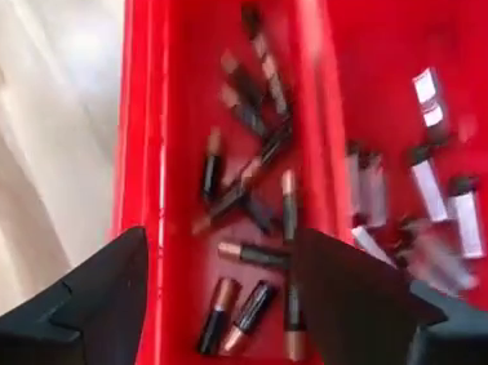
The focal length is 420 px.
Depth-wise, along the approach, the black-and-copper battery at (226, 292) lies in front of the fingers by 12.9 cm.
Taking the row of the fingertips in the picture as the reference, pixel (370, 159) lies above it.
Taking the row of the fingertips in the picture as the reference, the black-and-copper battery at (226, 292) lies below it.
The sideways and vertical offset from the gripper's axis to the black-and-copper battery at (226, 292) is 1.4 cm right and 11.2 cm down.
